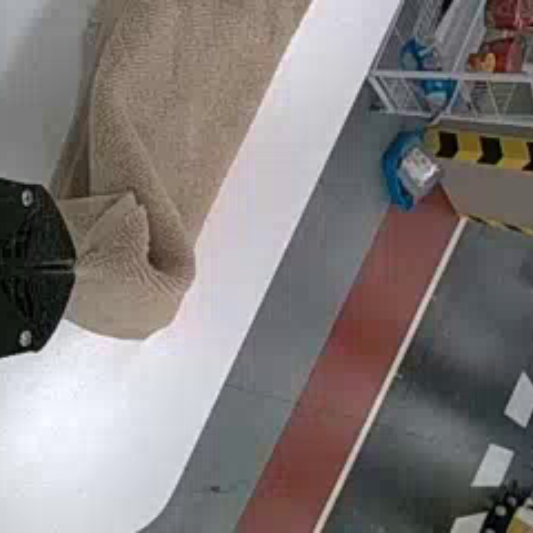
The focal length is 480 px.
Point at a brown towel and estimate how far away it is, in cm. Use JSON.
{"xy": [187, 52], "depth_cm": 27.5}
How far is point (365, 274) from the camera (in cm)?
224.4
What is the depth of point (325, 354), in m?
2.20
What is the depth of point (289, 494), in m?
2.37
